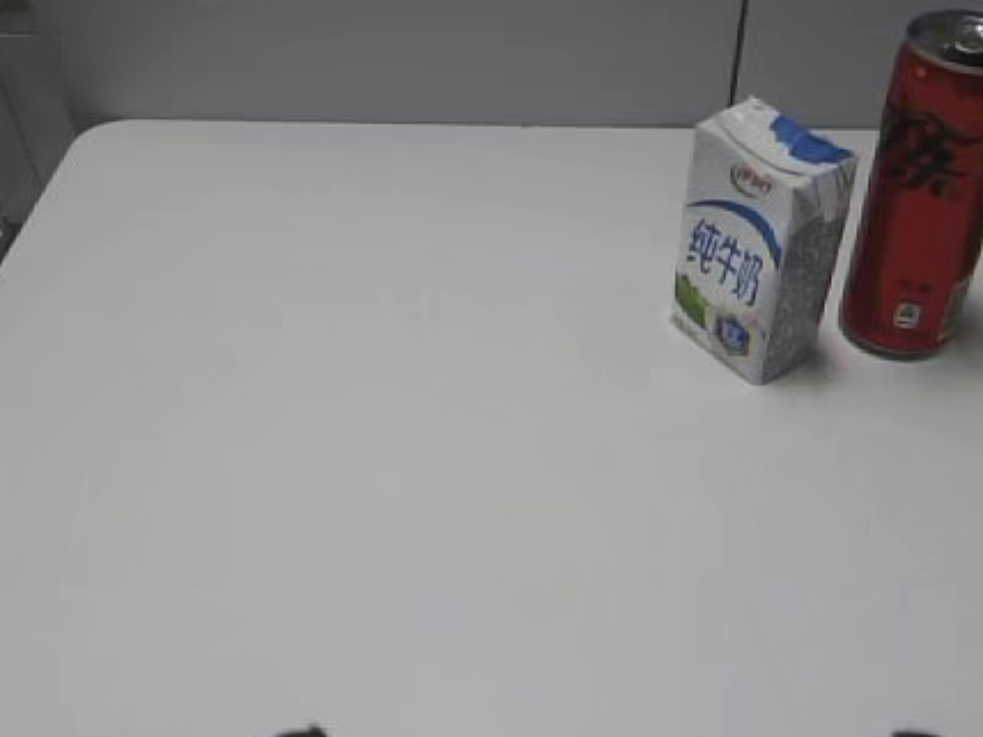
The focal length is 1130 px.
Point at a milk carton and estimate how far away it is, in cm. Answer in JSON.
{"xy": [768, 182], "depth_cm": 44.4}
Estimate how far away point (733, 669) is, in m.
0.403
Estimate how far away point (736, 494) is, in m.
0.464
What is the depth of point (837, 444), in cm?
48.6
